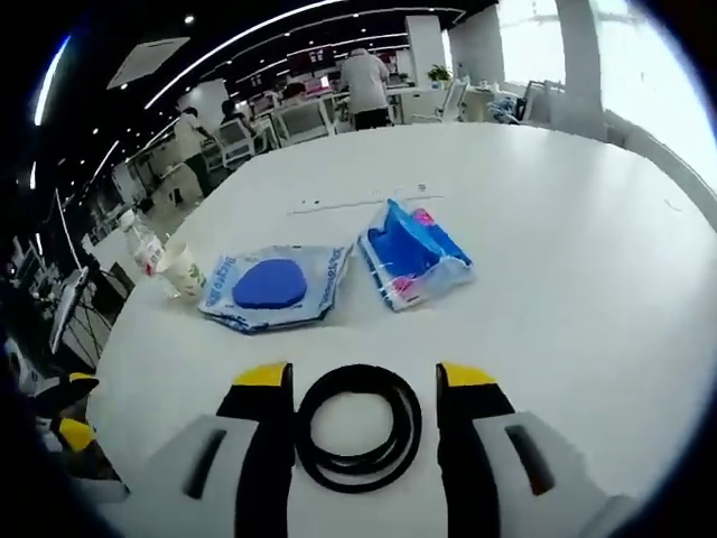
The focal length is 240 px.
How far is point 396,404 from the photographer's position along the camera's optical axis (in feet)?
0.53

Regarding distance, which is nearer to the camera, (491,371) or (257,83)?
(491,371)

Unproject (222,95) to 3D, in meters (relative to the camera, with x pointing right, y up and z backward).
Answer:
(-3.021, 3.648, -3.442)

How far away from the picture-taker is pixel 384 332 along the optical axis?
218mm

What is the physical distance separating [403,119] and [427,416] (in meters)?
2.94

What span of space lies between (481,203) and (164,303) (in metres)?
0.58

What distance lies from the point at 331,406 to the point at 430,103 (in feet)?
9.63

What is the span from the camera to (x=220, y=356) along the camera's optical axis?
228mm

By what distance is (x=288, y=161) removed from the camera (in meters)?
0.70

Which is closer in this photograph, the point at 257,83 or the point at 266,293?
the point at 266,293

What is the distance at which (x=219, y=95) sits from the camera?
3400mm

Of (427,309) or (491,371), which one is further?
(427,309)

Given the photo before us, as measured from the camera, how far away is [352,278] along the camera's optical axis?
27.6 centimetres

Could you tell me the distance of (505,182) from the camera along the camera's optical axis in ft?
1.21

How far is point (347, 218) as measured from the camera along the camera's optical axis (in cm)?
37.1

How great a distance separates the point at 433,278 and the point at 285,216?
31.2 cm

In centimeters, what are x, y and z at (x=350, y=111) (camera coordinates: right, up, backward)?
(-13.6, 165.6, -216.8)

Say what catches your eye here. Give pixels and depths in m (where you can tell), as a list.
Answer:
- white table (560, 280): 0.203 m
- blue tissue pack (409, 252): 0.259 m
- black coiled cable (310, 439)
- flat blue-and-white packet (269, 285): 0.279 m
- small bottle (142, 242)
- paper cup (179, 269): 0.264 m
